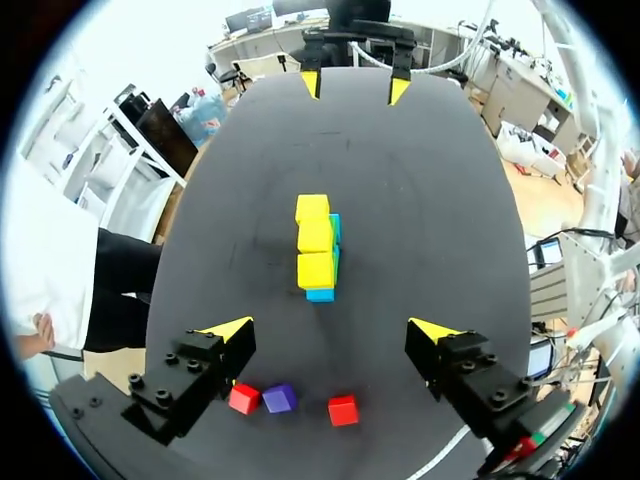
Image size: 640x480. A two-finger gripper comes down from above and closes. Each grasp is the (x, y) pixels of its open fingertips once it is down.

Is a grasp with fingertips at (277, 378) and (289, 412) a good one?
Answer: Yes

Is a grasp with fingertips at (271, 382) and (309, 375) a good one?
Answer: No

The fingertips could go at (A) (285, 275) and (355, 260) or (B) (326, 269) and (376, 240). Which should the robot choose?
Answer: A

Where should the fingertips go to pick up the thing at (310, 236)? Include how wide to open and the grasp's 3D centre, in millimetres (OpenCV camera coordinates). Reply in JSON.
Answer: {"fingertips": [[294, 250], [344, 244]], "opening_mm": 56, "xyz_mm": [-11, 3, 231]}

